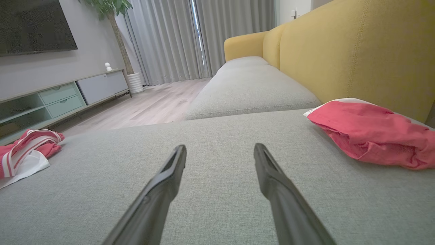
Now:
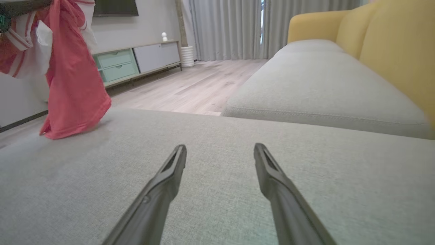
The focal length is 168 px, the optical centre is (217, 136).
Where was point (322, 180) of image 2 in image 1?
[248, 133]
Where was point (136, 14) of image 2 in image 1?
[75, 48]
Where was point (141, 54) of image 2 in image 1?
[86, 86]
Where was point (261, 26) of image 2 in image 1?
[201, 49]
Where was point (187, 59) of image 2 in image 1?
[135, 85]
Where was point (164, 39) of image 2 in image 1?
[108, 69]
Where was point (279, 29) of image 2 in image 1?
[216, 51]
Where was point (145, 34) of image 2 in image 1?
[87, 66]
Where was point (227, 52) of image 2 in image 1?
[174, 75]
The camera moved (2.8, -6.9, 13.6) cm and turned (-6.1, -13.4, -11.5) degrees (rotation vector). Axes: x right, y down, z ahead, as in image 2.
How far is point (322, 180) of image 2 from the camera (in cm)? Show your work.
In image 1: (248, 133)
Lens distortion: small
Without the rotation = (248, 133) rotated by (6.1, 13.4, 11.5) degrees = (293, 125)
Disparity in y = 125 - 180 = -55 px
Pixels from centre = 125 - 136 = -11 px
Depth = (focal length · move down - pixels from centre · move ahead) / disparity = (168 · (-6.9) - (-11) · 13.6) / (-55) = (-1159.2 - (-149.6)) / (-55) = -1009.6 / (-55) = 18.4 cm
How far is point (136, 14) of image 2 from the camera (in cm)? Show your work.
In image 1: (75, 48)
Lens distortion: too large to triangulate
Depth ≈ 232.0 cm
